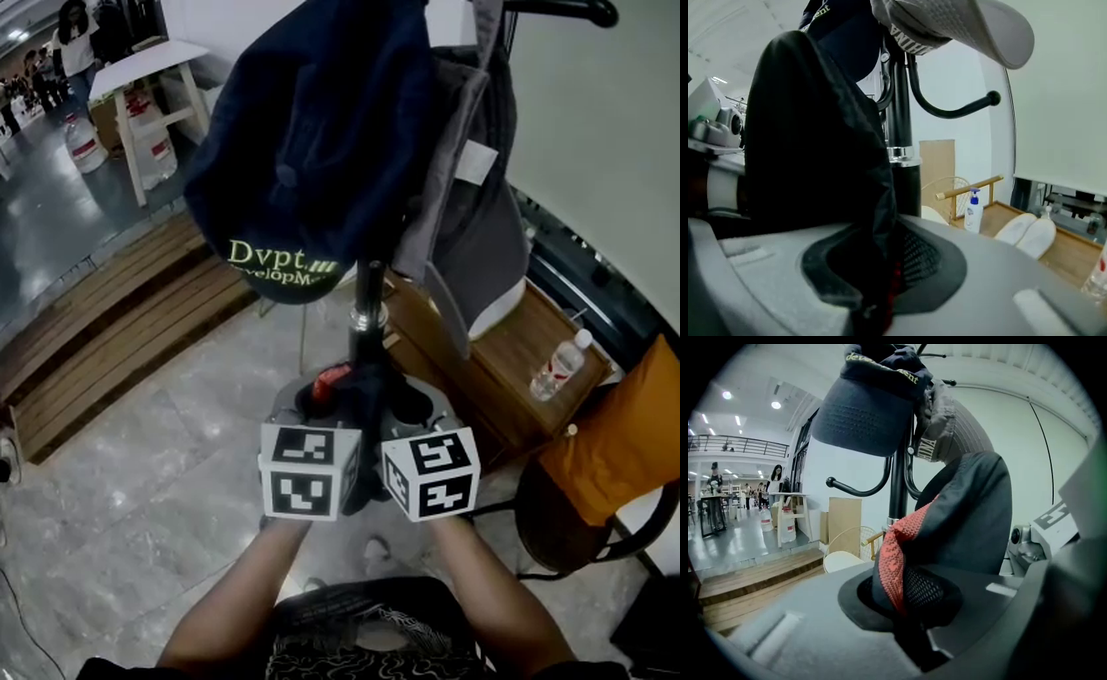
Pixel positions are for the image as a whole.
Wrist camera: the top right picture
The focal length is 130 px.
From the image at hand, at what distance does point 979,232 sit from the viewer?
17.61 inches

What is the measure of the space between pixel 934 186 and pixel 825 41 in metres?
1.299

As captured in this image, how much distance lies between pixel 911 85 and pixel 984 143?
726 millimetres

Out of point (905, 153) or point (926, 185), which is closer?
point (905, 153)

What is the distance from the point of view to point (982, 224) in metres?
0.483

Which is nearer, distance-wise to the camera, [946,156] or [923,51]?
[923,51]

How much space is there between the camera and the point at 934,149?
125.3 centimetres

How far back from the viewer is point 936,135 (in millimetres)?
1210

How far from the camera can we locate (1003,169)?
0.672m

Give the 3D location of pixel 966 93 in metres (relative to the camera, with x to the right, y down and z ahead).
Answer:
(0.464, -0.471, 0.732)

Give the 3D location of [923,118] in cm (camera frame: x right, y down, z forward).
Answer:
(30.0, -54.2, 139.8)

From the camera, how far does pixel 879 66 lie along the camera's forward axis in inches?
5.45

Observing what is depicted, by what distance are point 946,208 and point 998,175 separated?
542 mm

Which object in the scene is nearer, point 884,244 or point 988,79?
point 884,244

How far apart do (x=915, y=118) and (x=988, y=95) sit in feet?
5.011

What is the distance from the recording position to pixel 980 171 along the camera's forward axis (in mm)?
744

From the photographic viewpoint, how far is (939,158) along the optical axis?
1.193m
